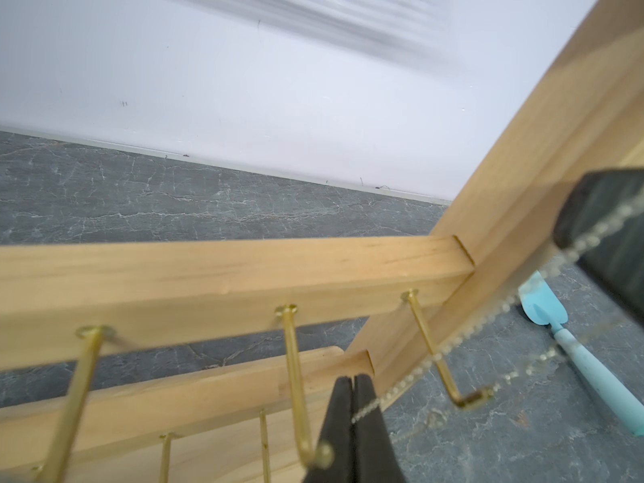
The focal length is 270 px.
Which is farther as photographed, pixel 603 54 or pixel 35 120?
pixel 35 120

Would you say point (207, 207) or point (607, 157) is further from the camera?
point (207, 207)

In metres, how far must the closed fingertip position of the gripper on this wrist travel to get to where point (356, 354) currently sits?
0.062

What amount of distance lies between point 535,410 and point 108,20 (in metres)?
0.584

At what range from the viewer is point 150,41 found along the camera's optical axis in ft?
1.066

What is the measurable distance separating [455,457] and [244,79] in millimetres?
435

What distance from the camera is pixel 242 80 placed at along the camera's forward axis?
35.4 cm

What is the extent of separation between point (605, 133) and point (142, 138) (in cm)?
47.5

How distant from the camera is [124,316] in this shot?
65mm

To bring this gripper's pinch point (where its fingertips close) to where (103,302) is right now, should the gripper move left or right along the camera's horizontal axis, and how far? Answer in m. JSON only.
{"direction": "left", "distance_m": 0.055}

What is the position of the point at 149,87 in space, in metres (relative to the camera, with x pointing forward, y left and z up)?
(0.356, 0.212, 0.180)

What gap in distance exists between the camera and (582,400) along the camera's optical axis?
26.7 cm

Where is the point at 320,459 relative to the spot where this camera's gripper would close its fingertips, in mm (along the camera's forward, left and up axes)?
(-35, 9, 5)

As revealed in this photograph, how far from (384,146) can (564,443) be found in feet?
1.282

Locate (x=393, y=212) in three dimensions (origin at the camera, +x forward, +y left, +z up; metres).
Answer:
(0.404, -0.110, 0.042)

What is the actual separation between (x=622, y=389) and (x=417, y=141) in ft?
1.210

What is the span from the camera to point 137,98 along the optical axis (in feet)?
1.195

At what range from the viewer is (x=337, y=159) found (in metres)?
0.433

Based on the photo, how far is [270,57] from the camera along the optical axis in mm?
338

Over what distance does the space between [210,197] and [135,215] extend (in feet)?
0.251

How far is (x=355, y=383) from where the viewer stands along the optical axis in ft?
0.292

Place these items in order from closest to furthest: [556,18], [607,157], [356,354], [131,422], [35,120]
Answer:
[607,157] → [131,422] → [356,354] → [556,18] → [35,120]

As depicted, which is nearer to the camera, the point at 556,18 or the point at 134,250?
the point at 134,250

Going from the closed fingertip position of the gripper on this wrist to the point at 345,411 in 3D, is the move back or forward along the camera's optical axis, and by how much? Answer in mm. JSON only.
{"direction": "back", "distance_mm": 19}

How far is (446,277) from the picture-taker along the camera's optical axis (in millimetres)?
86

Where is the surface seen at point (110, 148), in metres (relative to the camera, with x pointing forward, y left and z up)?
(0.363, 0.262, 0.109)

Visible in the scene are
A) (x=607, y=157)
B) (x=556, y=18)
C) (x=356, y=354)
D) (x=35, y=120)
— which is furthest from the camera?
(x=35, y=120)
